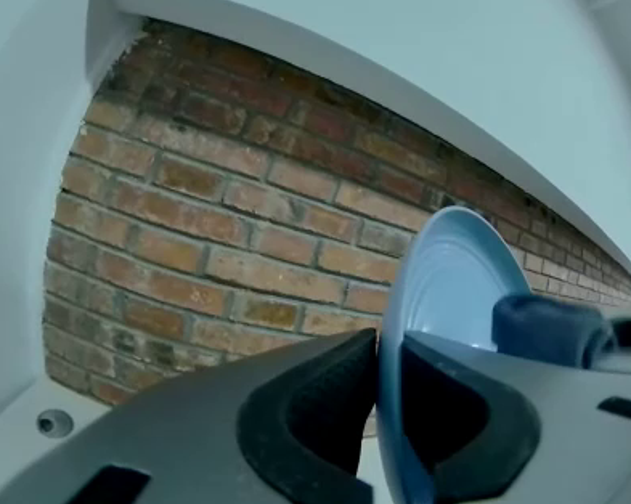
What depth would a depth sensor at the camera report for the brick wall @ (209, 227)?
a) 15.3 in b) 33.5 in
a)

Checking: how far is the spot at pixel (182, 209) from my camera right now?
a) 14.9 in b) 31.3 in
a)

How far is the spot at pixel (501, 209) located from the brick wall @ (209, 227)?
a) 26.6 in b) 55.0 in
a)

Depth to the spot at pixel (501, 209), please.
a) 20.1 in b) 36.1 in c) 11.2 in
a)

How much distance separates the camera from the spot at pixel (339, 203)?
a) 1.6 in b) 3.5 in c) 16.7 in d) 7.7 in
c)

